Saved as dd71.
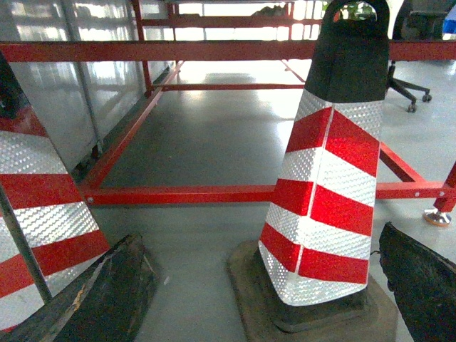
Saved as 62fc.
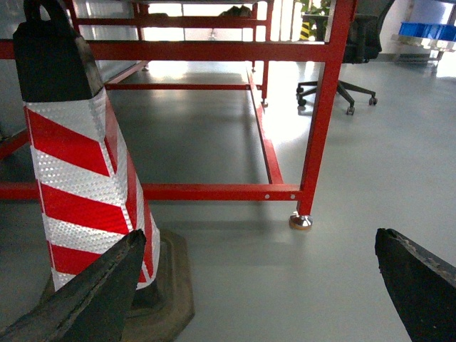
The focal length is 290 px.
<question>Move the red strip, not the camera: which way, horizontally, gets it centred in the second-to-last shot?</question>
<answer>left</answer>
